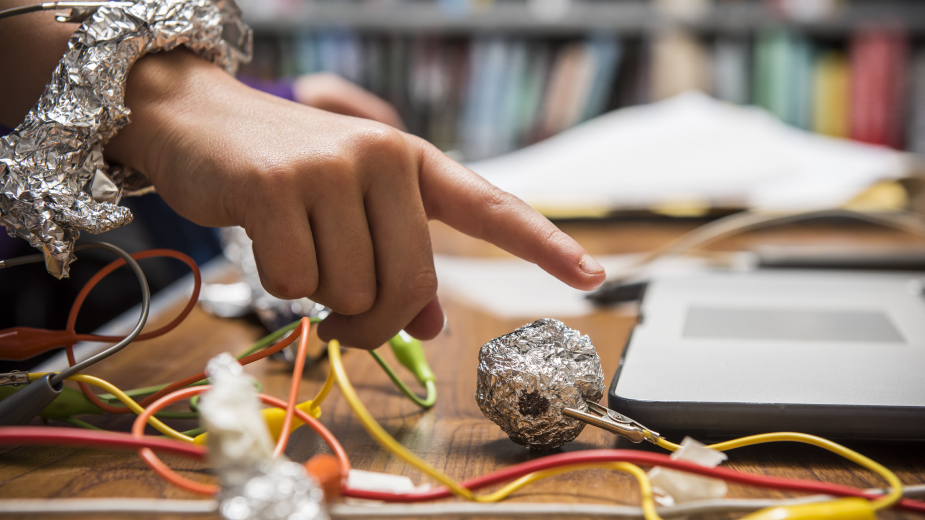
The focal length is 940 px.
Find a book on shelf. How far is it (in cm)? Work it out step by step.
Location: (878, 86)
Endpoints: (877, 144), (879, 28)
Apparent size = sqrt((879 - 877)**2 + (144 - 28)**2) = 116 px
Actual size ~ 22.0 cm
Depth = focal length * actual size / apparent size = 940 * 22.0 / 116 = 178.3 cm
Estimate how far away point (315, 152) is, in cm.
40.1
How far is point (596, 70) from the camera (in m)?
1.857
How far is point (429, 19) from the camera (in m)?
1.799
